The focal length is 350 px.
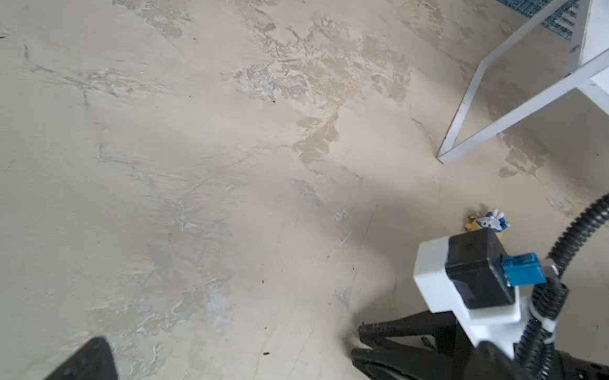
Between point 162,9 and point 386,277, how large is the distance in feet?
1.110

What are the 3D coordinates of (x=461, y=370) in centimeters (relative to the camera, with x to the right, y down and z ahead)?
(9.7, 10.4, 22.9)

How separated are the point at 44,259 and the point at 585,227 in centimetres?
33.4

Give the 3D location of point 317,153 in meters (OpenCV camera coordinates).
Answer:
(0.012, -0.037, 0.360)

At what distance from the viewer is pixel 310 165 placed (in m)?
0.351

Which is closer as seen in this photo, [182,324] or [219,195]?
[182,324]

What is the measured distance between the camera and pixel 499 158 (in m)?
0.455

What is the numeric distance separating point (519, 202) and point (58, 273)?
1.567 feet

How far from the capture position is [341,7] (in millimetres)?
447

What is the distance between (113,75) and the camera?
31.1 cm

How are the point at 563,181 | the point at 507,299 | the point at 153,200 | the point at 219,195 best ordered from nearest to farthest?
the point at 507,299, the point at 153,200, the point at 219,195, the point at 563,181

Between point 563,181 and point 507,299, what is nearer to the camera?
point 507,299

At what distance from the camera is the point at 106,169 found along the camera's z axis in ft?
0.928

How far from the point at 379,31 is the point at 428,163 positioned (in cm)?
18.1

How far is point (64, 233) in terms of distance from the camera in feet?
0.850

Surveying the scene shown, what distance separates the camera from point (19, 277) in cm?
24.2

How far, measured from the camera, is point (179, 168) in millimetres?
304

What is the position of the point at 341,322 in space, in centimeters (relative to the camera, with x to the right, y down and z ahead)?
(3.1, 10.5, 31.1)

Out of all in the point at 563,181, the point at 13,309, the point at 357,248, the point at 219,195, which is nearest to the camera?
the point at 13,309

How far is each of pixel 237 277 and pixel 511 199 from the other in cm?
34.4

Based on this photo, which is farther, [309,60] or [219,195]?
[309,60]

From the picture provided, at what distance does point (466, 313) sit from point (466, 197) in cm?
23.5

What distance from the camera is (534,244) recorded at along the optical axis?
0.423 metres
